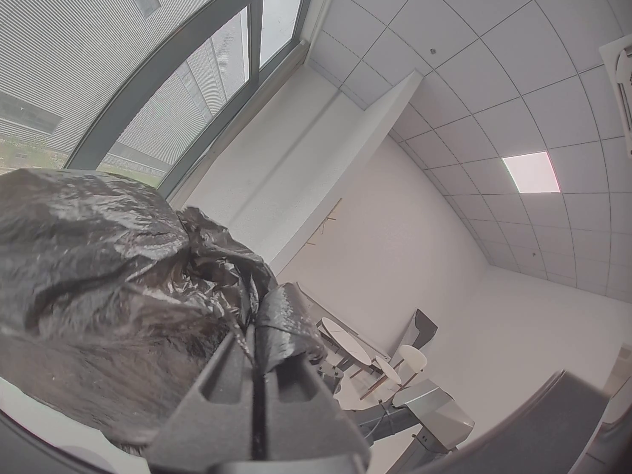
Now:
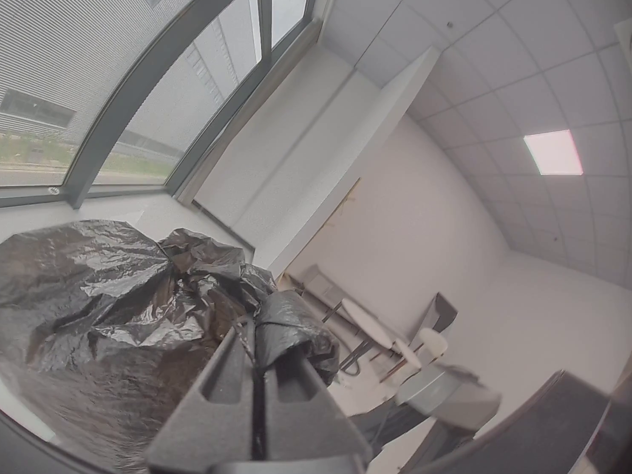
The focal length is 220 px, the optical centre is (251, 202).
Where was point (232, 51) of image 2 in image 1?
[221, 68]
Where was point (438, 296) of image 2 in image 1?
[418, 312]
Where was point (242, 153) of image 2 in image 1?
[227, 169]
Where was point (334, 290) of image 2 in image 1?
[315, 308]
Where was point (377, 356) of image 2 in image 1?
[357, 373]
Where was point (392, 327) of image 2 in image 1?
[372, 344]
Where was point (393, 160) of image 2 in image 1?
[375, 180]
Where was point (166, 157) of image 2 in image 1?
[152, 169]
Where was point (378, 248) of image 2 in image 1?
[358, 266]
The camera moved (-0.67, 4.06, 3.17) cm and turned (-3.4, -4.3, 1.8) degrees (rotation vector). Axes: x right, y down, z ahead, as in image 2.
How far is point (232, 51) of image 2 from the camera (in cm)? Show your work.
Same point in image 1: (221, 68)
Lens distortion: too large to triangulate
Depth by eye ~ 175.5 cm
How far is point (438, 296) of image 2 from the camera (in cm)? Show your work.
Same point in image 1: (418, 312)
Lens distortion: too large to triangulate
Depth by eye ~ 256.8 cm
